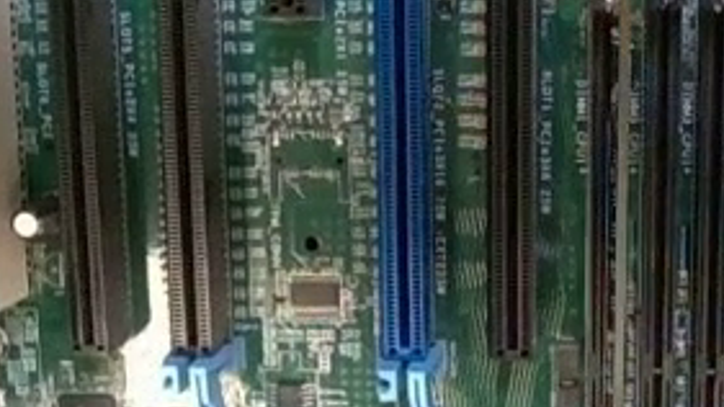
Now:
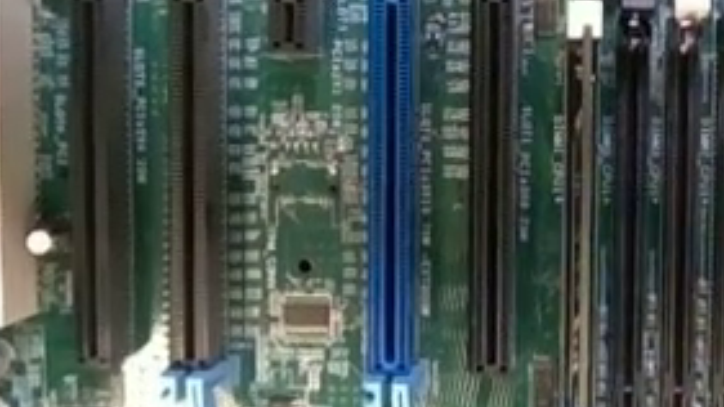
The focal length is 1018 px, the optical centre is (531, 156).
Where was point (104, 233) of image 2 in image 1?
[95, 212]
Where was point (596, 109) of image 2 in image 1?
[626, 74]
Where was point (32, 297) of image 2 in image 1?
[22, 280]
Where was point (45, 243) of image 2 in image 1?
[32, 225]
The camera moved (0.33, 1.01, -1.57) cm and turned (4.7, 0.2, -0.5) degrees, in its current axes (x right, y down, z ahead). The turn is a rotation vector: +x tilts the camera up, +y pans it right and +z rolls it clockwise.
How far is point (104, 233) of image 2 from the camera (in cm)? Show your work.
Same point in image 1: (95, 212)
Lens distortion: small
Without the rotation = (95, 212) rotated by (-4.7, -0.2, 0.5) degrees = (87, 293)
Disparity in y = 293 - 233 = 60 px
Pixels from centre = 293 - 156 = 137 px
Depth = (focal length * move down - pixels from centre * move ahead) / disparity = (1018 * 1.01 - 137 * (-1.57)) / 60 = (1028.18 - (-215.09)) / 60 = 1243.27 / 60 = 20.7 cm
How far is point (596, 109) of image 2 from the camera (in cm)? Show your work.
Same point in image 1: (626, 74)
Lens distortion: small
Without the rotation = (626, 74) rotated by (-4.7, -0.2, 0.5) degrees = (622, 159)
Disparity in y = 159 - 109 = 50 px
Pixels from centre = 159 - 156 = 3 px
Depth = (focal length * move down - pixels from centre * move ahead) / disparity = (1018 * 1.01 - 3 * (-1.57)) / 50 = (1028.18 - (-4.71)) / 50 = 1032.89 / 50 = 20.7 cm
